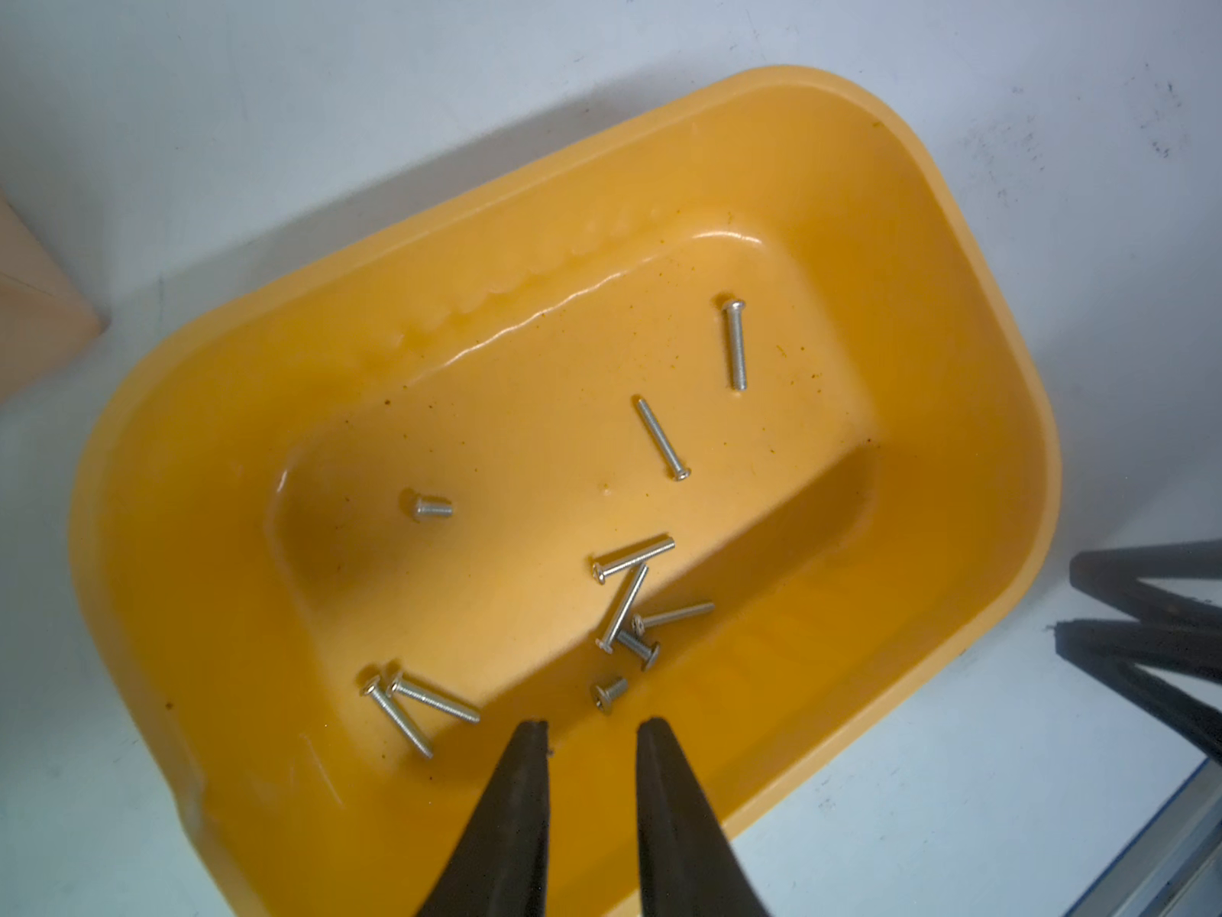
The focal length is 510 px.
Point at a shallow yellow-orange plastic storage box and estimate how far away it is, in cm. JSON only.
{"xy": [444, 364], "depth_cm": 18.6}
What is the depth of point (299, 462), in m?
0.174
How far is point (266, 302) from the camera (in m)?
0.120
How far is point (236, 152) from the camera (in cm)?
18.1
